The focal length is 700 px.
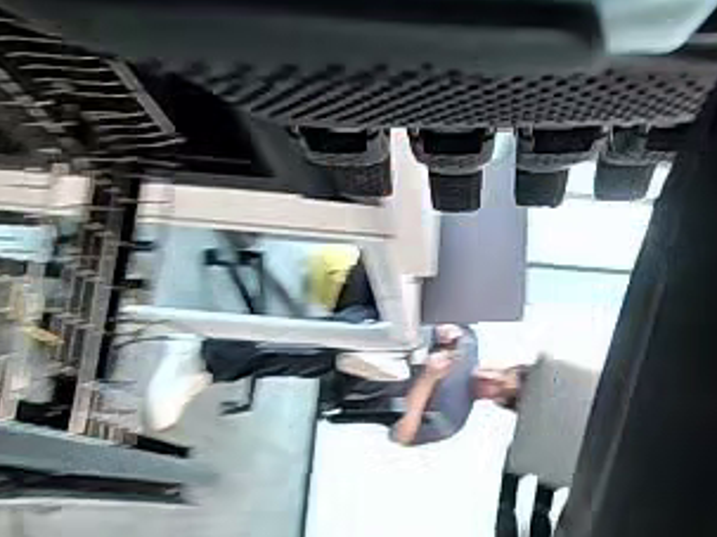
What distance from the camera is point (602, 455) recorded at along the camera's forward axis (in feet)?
0.212

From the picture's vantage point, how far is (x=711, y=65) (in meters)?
0.055

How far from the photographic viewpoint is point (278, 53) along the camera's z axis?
6.0cm

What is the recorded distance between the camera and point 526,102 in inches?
2.85

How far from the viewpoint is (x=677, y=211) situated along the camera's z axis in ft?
0.186

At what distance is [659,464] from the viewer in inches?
2.19

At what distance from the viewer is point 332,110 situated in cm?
8.2

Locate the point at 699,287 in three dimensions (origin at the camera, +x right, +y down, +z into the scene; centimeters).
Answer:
(2.7, 0.1, 5.3)

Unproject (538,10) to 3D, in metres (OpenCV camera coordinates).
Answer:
(0.013, -0.018, 0.050)

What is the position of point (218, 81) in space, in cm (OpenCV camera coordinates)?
(-1.2, -1.7, 6.9)

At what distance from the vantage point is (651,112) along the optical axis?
0.072m

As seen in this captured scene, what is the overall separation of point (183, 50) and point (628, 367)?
0.152 ft

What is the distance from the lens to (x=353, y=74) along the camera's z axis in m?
0.063
